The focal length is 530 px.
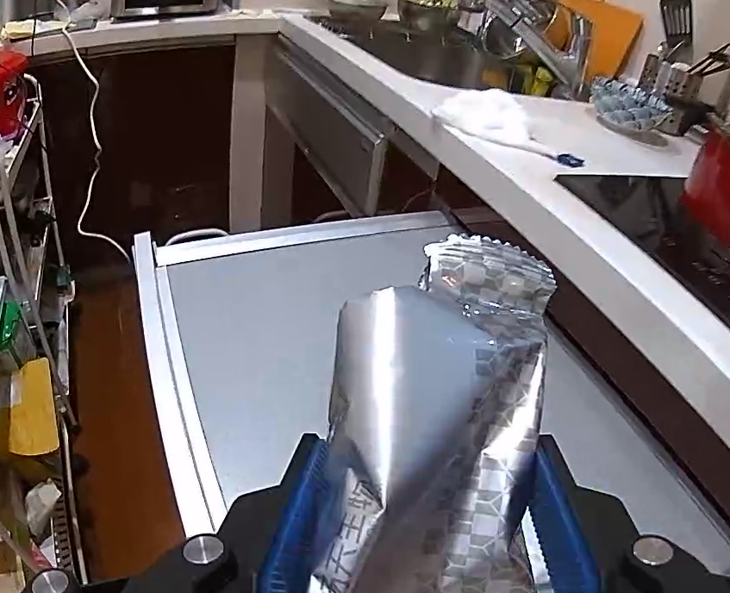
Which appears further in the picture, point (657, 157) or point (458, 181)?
point (657, 157)

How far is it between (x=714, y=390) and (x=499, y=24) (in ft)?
3.669

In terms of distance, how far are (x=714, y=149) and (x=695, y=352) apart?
0.817 feet

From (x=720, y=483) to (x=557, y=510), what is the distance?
1.189 ft

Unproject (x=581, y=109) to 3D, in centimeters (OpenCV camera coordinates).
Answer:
(36.3, -32.9, 81.8)

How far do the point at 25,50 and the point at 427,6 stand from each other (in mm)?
980

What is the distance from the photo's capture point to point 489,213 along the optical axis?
0.563 m

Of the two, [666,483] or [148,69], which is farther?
[148,69]

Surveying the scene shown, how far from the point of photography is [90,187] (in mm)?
1276

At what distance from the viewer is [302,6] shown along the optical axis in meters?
1.228

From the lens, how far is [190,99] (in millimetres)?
1288

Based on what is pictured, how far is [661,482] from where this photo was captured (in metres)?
0.371

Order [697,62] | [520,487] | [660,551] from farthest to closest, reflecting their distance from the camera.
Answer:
[697,62] → [520,487] → [660,551]

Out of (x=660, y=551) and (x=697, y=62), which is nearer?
(x=660, y=551)

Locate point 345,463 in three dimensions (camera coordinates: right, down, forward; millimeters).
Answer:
(-4, 30, 94)

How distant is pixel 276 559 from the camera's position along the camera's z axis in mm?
75

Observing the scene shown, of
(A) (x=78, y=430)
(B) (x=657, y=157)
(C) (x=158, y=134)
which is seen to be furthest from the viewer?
(C) (x=158, y=134)

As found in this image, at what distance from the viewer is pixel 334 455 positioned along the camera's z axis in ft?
0.321

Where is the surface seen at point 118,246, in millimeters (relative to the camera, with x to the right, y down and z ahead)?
(-718, -149, 1419)

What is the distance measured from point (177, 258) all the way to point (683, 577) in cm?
54.2

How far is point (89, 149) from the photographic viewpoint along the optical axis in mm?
1210

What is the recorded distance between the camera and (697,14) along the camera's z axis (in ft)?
2.601

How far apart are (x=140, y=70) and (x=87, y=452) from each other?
0.930 m
